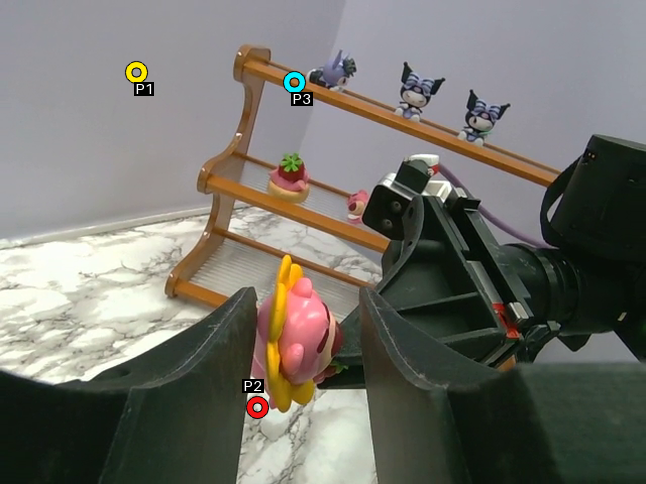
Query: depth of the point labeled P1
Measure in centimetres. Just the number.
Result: 53
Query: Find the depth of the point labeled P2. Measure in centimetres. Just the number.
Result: 41
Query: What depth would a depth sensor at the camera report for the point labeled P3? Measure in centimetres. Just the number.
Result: 45
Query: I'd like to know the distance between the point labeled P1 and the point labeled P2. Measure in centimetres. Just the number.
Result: 46
